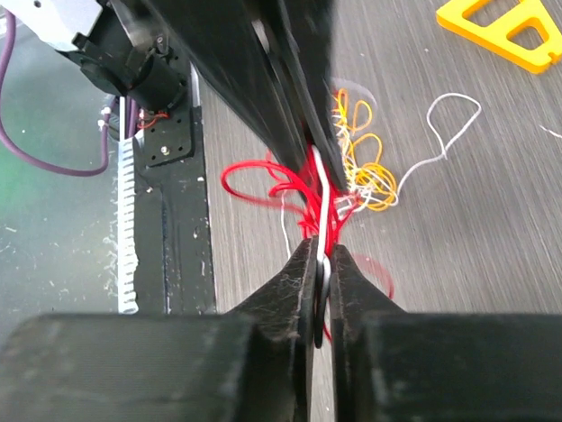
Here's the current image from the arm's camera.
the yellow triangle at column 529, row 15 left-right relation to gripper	right
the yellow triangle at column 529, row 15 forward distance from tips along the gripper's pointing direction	0.318 metres
